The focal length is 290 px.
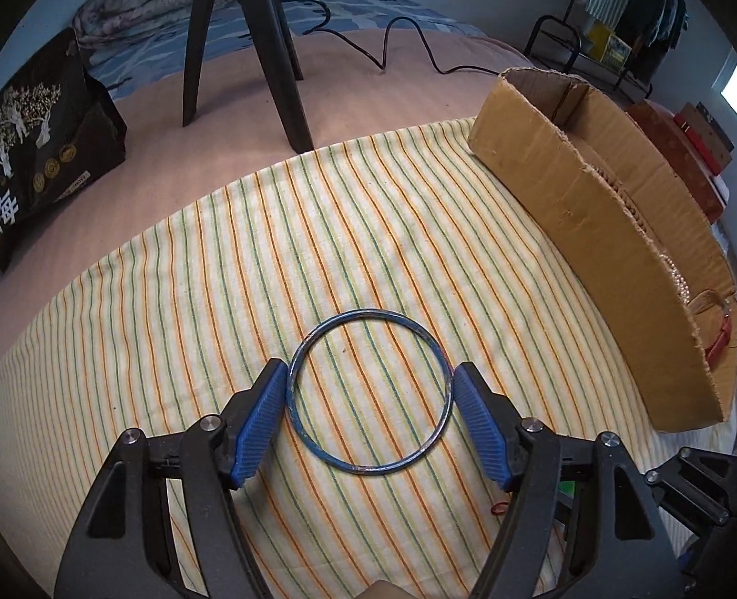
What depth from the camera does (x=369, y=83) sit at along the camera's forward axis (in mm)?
213

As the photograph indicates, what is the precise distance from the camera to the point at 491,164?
0.16m

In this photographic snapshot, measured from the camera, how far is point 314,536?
9.1 centimetres

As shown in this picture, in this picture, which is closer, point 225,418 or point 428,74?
point 225,418

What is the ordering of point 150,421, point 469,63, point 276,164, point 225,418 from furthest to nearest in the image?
1. point 469,63
2. point 276,164
3. point 150,421
4. point 225,418

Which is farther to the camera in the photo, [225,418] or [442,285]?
[442,285]

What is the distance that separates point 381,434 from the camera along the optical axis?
110 millimetres

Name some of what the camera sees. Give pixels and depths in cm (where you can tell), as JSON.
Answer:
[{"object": "striped cloth", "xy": [177, 299], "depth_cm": 12.2}, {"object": "dark bag", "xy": [34, 146]}, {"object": "thin blue bangle", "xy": [367, 313]}]

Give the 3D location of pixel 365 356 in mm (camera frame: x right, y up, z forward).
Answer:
(-1, -24, 122)

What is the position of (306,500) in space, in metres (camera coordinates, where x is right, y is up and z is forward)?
(-0.025, -0.081, 0.097)

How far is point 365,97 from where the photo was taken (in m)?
0.20

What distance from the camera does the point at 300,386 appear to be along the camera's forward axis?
116mm

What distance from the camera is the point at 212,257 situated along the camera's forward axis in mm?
132

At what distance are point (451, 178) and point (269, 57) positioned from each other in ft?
0.45

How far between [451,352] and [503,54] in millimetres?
475

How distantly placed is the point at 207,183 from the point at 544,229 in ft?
0.69

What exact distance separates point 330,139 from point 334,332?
5.29 inches

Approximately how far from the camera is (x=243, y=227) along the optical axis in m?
0.14
